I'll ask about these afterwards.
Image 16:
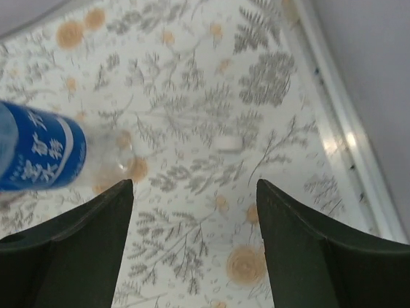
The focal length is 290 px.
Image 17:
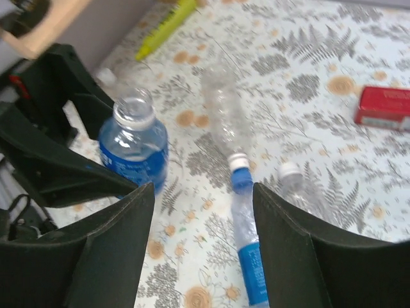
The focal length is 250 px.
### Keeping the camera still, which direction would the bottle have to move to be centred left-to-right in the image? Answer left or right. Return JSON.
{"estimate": "right"}

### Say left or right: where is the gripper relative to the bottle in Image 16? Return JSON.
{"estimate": "right"}

